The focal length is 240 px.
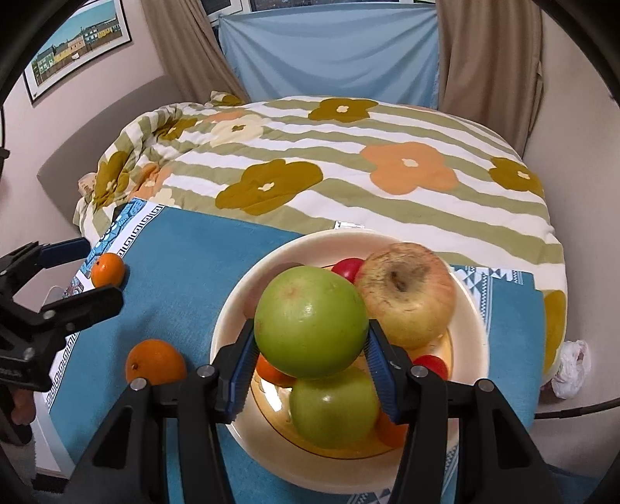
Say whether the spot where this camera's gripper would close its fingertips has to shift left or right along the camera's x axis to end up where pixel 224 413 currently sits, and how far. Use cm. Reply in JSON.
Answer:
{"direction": "left", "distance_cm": 2.8}

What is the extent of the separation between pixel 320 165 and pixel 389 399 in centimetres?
63.3

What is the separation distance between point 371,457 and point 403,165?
65.8 cm

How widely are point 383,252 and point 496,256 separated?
0.415 metres

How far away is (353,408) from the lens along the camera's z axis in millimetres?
107

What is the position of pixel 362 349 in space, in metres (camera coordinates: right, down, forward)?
(0.022, 0.037, 0.097)

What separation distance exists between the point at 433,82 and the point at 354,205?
1.068 metres

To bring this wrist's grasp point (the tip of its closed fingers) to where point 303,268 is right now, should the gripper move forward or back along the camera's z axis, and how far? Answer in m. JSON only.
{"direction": "back", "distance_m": 0.026}

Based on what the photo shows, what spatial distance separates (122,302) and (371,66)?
143.9cm

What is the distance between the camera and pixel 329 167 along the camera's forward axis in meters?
0.608

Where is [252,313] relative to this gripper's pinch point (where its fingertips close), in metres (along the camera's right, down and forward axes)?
(-0.047, 0.002, 0.049)

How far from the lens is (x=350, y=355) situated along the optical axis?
0.091m

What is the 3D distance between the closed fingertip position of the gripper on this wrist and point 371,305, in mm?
36

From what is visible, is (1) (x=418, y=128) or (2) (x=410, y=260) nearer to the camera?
(2) (x=410, y=260)

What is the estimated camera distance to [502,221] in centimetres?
43.1

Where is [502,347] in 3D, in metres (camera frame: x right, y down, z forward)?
(0.162, 0.071, 0.145)

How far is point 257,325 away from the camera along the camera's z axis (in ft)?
0.321

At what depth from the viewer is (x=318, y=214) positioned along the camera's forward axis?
0.517 meters

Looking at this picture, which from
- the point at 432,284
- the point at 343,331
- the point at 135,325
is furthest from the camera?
the point at 135,325

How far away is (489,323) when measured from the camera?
6.33 inches

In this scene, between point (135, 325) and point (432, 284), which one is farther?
point (135, 325)

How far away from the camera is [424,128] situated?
2.255ft

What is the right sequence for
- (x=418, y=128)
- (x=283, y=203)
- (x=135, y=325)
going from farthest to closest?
(x=418, y=128)
(x=283, y=203)
(x=135, y=325)

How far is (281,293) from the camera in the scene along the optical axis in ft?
0.311

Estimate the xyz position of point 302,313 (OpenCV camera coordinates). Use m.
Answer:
(-0.003, 0.018, 0.088)

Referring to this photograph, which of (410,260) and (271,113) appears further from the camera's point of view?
(271,113)

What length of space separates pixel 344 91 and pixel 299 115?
1.646 feet
